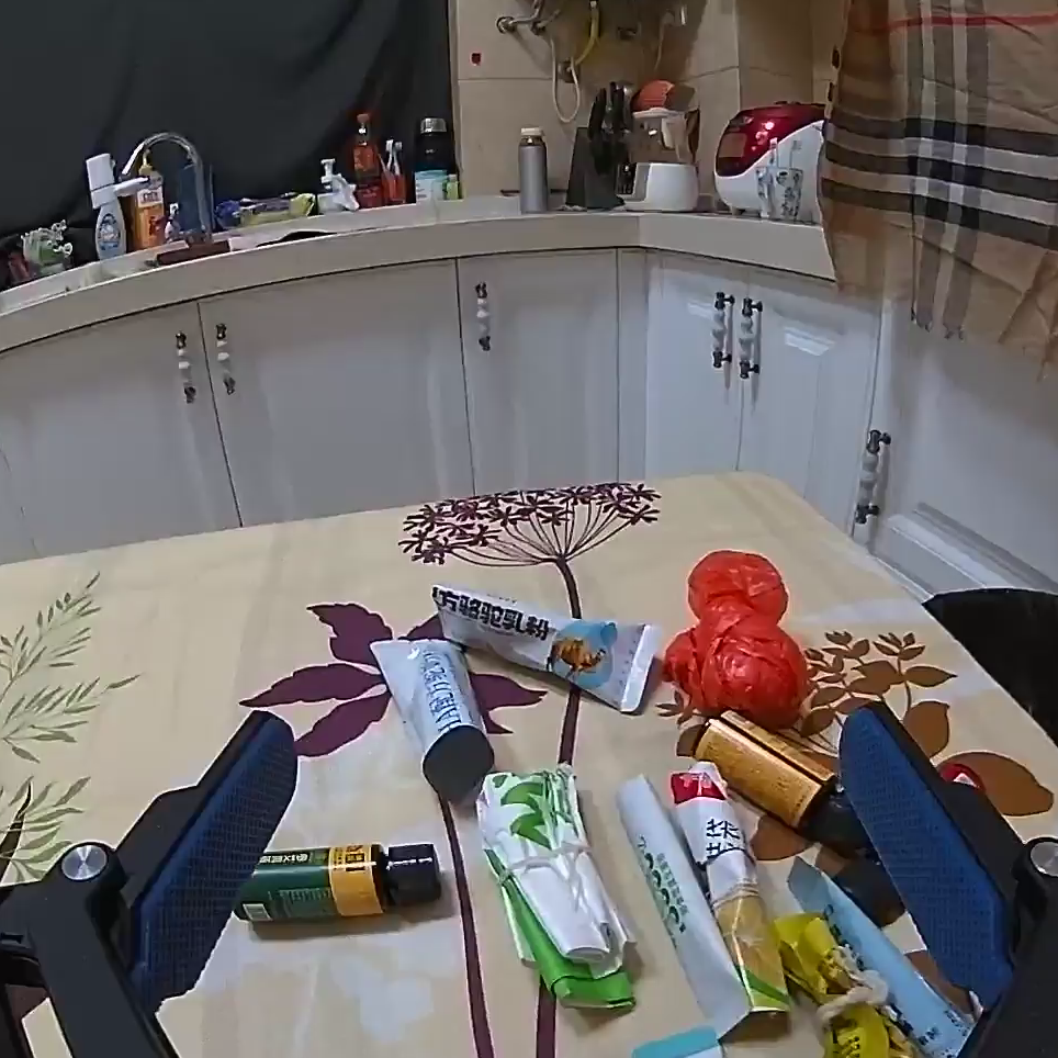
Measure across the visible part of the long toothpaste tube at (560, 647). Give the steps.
True size ~ 9.7 cm
Opposite edges: (439, 614), (650, 672)
Size in the image = sqrt((650 - 439)**2 + (672 - 614)**2) = 219 px
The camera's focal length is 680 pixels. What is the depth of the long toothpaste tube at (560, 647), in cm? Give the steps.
Distance from the camera = focal length * true size / size in the image = 680 * 9.7 / 219 = 30.1 cm
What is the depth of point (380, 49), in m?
1.30
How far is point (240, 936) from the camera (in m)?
0.17
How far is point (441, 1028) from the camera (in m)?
0.15
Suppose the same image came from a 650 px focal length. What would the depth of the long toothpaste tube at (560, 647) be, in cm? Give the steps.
Distance from the camera = focal length * true size / size in the image = 650 * 9.7 / 219 = 28.8 cm
